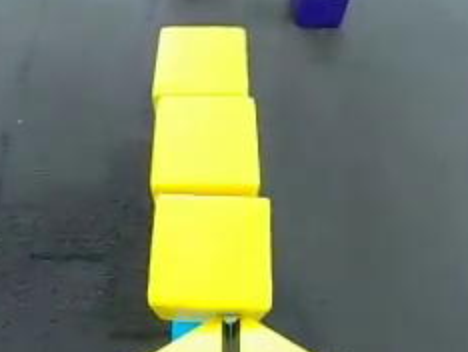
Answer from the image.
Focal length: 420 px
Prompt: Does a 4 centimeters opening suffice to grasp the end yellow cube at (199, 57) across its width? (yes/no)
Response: yes

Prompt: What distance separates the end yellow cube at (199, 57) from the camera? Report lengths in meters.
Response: 0.136 meters from the camera.

